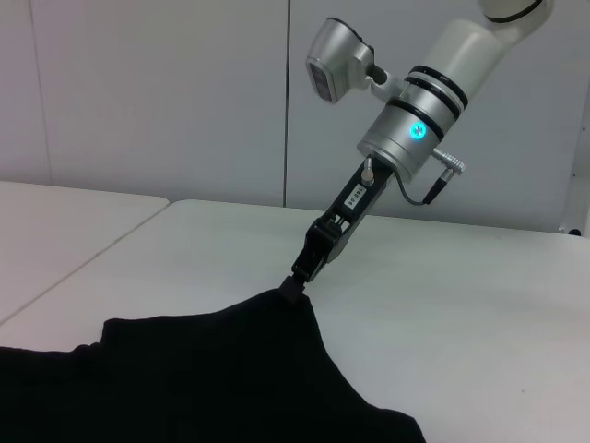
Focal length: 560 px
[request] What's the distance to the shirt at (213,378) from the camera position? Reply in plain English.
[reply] Relative to the camera, the shirt at (213,378) sits at a depth of 396 mm.
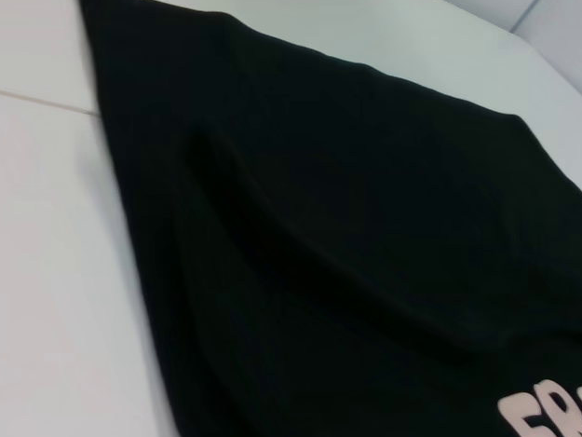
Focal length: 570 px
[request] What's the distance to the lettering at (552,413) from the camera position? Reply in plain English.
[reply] Relative to the camera, the lettering at (552,413) sits at a depth of 319 mm.
